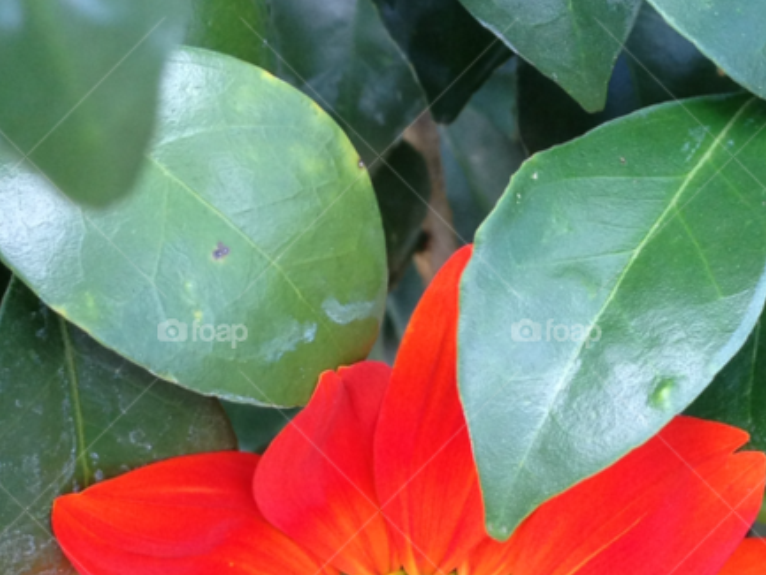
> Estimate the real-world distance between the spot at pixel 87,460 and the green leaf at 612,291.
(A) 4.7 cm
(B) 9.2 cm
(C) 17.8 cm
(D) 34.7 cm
(A)
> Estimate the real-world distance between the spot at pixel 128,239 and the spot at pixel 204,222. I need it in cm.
0.6 cm
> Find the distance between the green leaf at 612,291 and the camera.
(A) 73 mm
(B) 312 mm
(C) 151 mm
(C)
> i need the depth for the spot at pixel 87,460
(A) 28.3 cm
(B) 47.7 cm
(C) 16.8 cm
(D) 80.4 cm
(C)
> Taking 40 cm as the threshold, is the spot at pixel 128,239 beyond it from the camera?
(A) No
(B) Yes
(A)
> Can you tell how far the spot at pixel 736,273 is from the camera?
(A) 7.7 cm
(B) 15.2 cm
(B)
